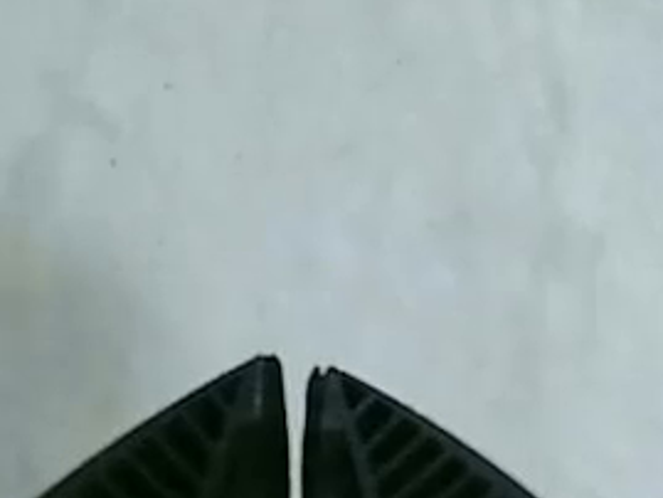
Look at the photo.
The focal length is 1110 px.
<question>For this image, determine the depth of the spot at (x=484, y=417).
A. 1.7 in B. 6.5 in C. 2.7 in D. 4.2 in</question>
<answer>B. 6.5 in</answer>
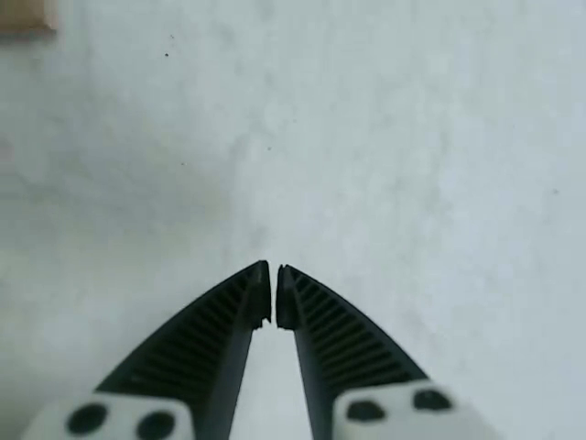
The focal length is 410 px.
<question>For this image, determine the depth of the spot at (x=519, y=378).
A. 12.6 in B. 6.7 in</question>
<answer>B. 6.7 in</answer>
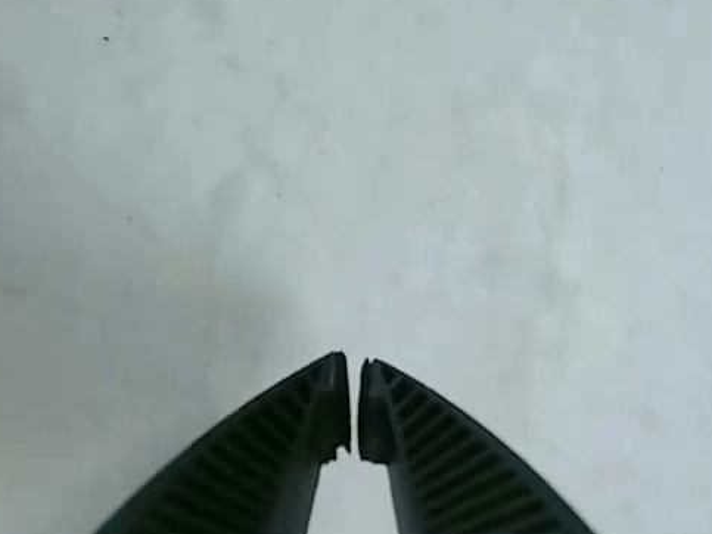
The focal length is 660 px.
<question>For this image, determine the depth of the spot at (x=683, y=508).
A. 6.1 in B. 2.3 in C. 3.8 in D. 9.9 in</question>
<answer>A. 6.1 in</answer>
